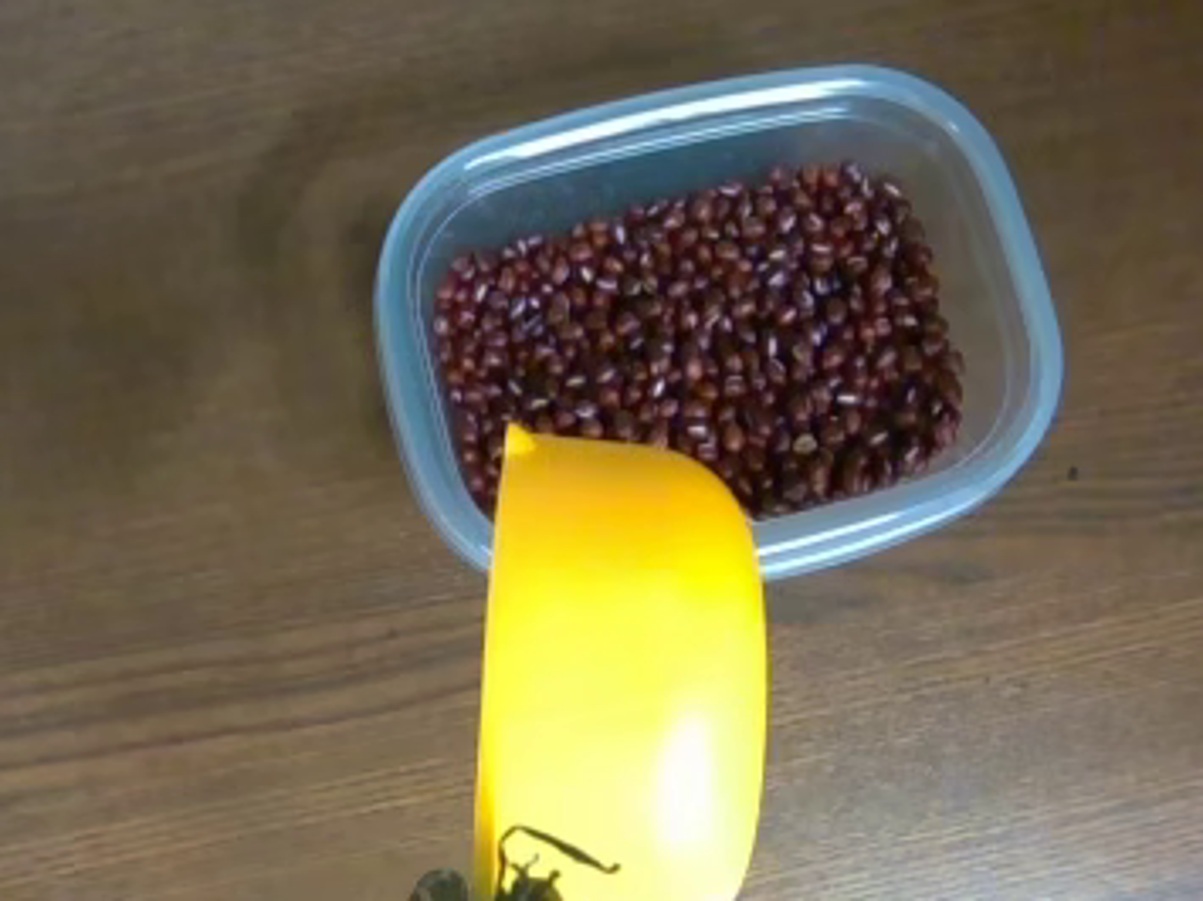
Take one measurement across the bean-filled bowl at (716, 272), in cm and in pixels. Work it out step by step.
True span ≈ 16.1 cm
Edge pixels: (392, 405), (1038, 267)
Apparent span = √((1038 - 392)² + (405 - 267)²) = 661 px
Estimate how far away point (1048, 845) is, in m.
0.321
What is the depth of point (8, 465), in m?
0.330
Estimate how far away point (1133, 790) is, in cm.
32.4
